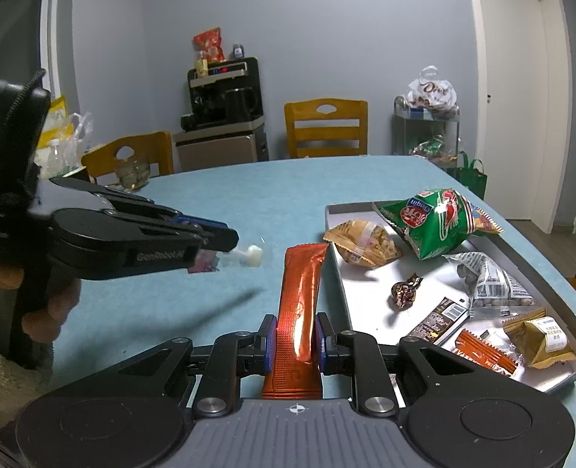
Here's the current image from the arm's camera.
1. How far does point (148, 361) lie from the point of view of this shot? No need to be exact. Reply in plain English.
Around 73 millimeters.
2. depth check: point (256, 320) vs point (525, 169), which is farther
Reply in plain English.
Point (525, 169) is more distant.
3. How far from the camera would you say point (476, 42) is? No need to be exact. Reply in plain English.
Roughly 1120 millimeters.
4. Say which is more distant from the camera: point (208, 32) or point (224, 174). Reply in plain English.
point (208, 32)
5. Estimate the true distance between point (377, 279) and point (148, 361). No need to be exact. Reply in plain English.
approx 241 millimeters
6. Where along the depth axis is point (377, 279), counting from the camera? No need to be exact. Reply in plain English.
Estimated at 274 millimeters.
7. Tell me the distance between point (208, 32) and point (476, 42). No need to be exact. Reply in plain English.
The distance is about 1585 millimeters.
